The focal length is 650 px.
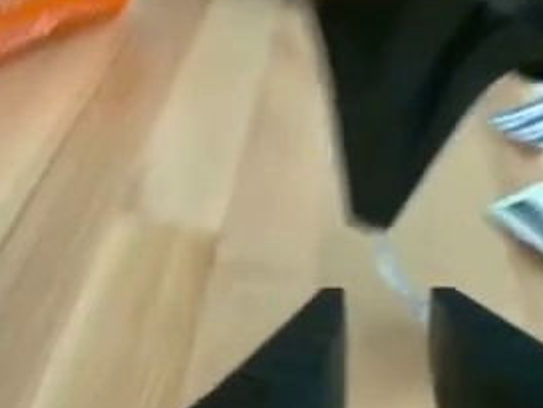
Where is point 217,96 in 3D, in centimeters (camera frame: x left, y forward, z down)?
(2.9, 36.7, -6.0)

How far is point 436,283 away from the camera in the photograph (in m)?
0.287

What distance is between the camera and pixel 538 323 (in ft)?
0.921

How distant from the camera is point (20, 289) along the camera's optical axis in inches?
9.66

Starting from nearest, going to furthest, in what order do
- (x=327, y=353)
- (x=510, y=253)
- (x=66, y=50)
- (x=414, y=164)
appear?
(x=327, y=353) < (x=414, y=164) < (x=510, y=253) < (x=66, y=50)

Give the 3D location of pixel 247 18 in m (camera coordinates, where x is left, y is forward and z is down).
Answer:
(0.015, 0.448, -0.127)

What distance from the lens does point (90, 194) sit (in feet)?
0.949

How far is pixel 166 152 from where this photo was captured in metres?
0.321

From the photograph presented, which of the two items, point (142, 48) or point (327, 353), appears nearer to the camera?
point (327, 353)

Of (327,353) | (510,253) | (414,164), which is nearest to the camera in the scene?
(327,353)

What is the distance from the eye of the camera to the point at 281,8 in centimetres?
47.1

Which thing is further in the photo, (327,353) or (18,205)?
(18,205)

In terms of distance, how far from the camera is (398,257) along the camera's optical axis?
0.296m

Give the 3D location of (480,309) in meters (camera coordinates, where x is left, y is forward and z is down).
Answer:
(-0.031, 0.093, 0.016)

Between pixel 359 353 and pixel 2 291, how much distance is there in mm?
134

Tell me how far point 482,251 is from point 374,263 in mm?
60

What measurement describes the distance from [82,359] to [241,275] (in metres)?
0.072

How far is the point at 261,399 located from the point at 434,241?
25.5cm

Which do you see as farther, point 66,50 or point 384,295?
point 66,50

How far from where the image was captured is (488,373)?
74 mm

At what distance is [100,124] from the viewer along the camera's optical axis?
327 mm

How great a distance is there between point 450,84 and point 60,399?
0.159m

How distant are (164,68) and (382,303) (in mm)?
193
